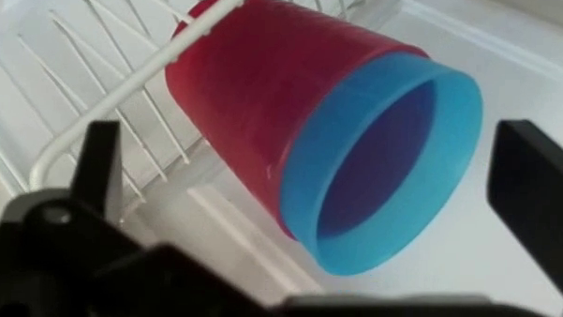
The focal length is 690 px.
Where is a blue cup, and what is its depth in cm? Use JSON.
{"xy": [334, 142], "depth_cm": 19.6}
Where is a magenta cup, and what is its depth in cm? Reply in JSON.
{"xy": [269, 67], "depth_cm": 22.1}
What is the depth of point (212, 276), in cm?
9.2
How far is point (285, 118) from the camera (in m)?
0.207
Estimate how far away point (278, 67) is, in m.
0.219
